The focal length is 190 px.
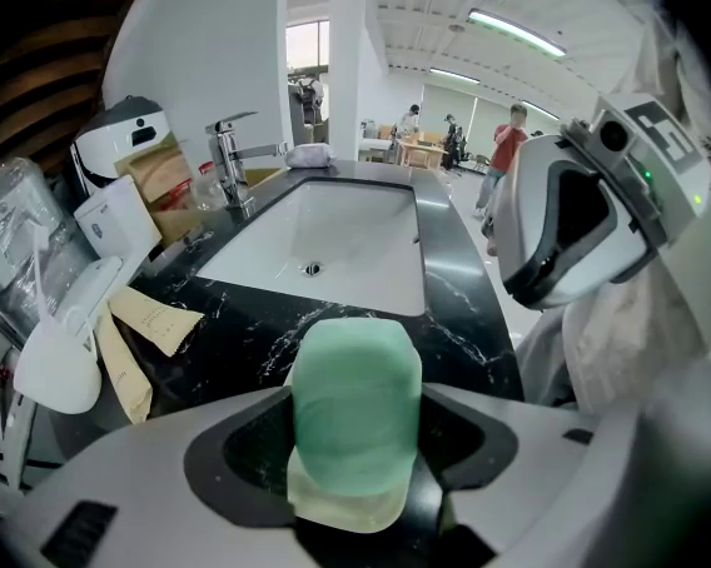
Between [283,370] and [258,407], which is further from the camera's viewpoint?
[283,370]

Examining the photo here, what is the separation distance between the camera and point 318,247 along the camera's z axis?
0.48 m

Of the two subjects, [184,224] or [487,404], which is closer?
[487,404]

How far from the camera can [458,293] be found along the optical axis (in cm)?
20.1

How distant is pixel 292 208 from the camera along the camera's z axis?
455mm

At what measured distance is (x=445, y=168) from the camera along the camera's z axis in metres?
3.82

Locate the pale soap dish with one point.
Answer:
(343,508)

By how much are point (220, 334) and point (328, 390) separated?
0.423 feet

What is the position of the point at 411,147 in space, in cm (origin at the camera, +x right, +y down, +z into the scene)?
(108.4, -267.5, 321.5)

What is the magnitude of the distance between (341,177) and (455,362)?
1.801 ft

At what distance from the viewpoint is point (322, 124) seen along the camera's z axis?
170.9 centimetres

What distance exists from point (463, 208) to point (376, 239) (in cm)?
248.6

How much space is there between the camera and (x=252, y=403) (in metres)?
0.07

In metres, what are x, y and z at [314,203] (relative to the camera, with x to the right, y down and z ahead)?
(-0.114, -0.231, 0.513)

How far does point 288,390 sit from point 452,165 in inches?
201.05

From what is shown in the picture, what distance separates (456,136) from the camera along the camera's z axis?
3290mm

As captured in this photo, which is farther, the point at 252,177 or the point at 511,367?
the point at 252,177

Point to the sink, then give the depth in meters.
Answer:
(357, 244), 0.470 meters

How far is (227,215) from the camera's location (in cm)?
32.8
